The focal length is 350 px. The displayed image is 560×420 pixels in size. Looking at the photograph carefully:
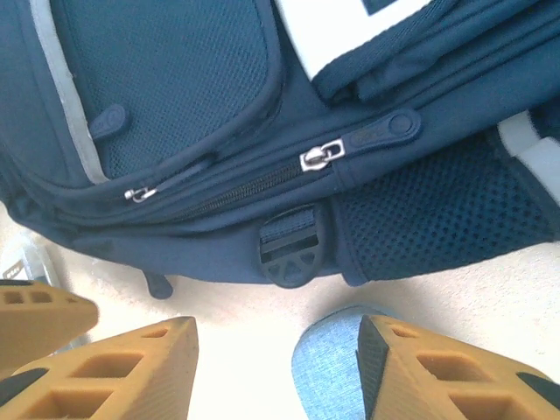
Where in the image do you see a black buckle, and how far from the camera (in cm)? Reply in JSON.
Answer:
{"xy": [289, 255], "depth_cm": 13.3}

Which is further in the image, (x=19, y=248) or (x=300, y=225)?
(x=19, y=248)

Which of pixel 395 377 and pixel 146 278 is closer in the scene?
pixel 395 377

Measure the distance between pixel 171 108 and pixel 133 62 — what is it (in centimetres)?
3.2

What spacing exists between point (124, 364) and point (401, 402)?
0.185 ft

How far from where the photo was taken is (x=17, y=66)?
6.79 inches

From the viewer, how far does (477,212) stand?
11.6 cm

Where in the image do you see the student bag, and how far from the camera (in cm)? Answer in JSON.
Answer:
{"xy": [176, 105], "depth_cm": 14.6}

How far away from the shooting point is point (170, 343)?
2.92 inches

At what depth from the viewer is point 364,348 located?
0.295 feet

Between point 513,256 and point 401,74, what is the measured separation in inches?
4.03

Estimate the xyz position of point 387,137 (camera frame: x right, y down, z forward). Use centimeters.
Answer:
(3.7, -2.3, 11.5)

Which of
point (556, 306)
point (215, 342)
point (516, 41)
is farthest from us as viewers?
point (215, 342)

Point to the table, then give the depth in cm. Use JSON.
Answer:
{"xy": [232, 306], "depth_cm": 20.5}

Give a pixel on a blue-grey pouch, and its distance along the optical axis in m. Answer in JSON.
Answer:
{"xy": [325, 372], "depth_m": 0.152}

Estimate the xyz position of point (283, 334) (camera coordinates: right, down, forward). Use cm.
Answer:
(0.3, 7.1, 19.2)

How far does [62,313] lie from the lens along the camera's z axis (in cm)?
17.9

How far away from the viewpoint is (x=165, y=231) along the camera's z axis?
0.163 meters

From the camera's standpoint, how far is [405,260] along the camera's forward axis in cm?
12.4

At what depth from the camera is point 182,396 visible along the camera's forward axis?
8.2cm

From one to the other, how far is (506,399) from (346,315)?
0.101 meters
